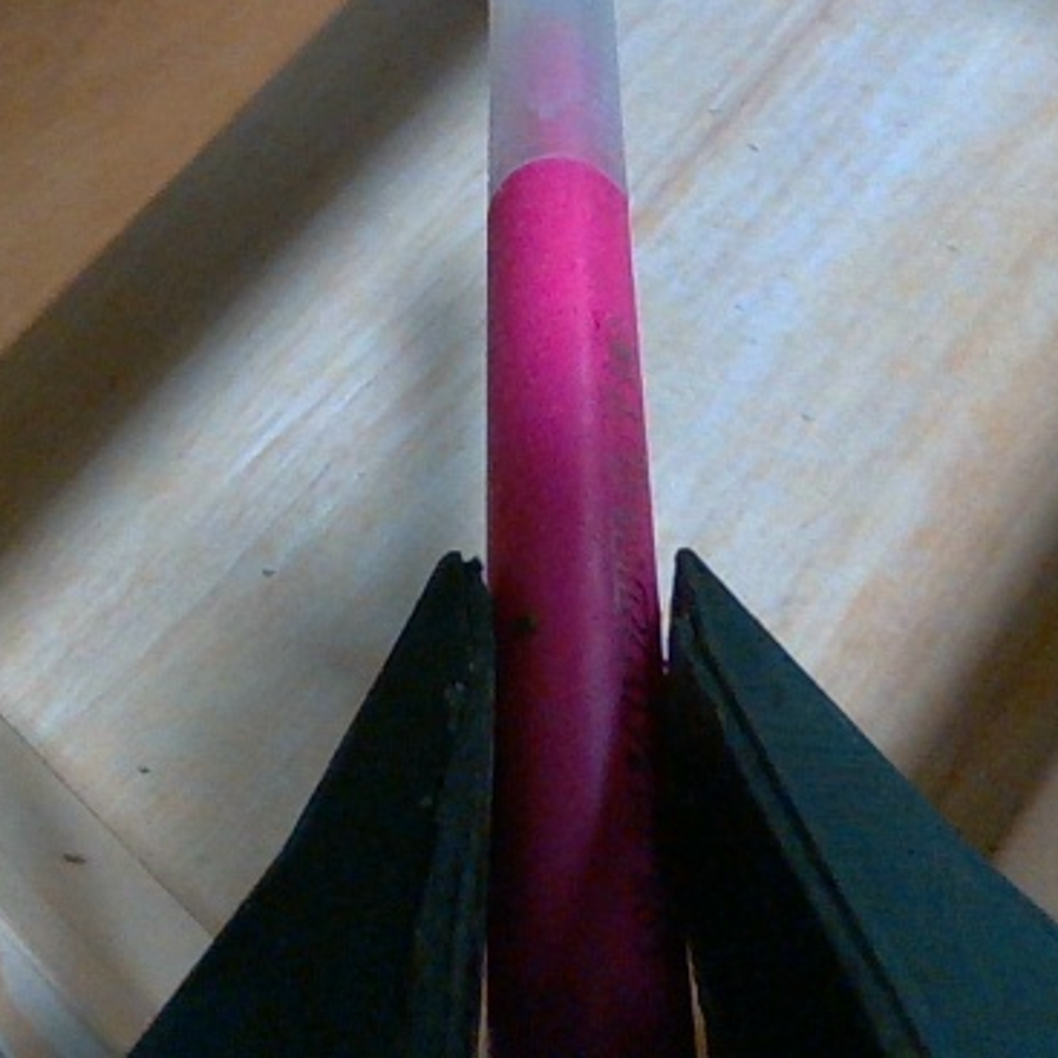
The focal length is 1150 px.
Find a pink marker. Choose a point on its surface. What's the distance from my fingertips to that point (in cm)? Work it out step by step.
Where the fingertips would meet: at (561, 590), depth ~ 10.2 cm
Pink marker: at (583, 978), depth ~ 7.6 cm
Ahead = object depth - fingertip depth = 7.6 - 10.2 = -2.6 cm
Right of the fingertips ~ -0.1 cm
Down from the fingertips ~ 2.1 cm
Total distance = sqrt(ahead**2 + right**2 + down**2) = sqrt((-2.6)**2 + (-0.1)**2 + 2.1**2) = 3.3 cm
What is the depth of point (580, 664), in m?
0.087
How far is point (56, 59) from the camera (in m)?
0.119
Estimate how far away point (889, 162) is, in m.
0.260
